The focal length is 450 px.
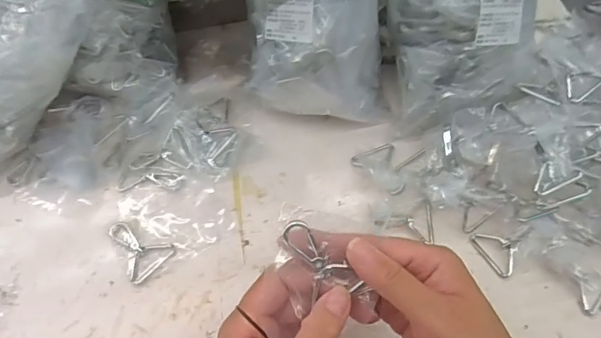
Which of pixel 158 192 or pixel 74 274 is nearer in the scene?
pixel 74 274

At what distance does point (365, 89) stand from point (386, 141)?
2.44 inches

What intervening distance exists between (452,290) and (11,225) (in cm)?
40.5

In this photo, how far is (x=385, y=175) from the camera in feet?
1.408

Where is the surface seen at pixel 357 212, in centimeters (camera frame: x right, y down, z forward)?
(5.5, 4.3, 43.7)

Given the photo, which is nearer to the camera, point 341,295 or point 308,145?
point 341,295

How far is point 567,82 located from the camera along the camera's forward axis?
0.419 meters

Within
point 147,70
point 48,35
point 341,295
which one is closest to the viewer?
point 341,295

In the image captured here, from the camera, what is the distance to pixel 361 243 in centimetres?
28.4

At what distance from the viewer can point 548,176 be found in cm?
40.6

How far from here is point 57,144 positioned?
461 mm

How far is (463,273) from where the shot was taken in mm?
289

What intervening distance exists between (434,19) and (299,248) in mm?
242

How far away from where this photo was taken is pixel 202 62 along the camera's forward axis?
53.0 cm

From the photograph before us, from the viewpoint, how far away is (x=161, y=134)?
45.7 centimetres

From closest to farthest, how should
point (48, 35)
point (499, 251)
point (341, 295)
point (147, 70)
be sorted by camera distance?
point (341, 295)
point (48, 35)
point (499, 251)
point (147, 70)

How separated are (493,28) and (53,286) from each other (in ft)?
1.481

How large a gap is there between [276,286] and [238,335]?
40 mm

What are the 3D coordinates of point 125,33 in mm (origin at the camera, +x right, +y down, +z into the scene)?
(-173, -133, 442)

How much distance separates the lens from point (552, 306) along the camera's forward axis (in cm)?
39.6

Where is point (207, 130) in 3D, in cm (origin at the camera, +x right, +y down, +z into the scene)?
(-9.5, -3.9, 45.4)

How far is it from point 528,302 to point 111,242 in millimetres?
385

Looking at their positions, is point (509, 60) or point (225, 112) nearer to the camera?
point (509, 60)
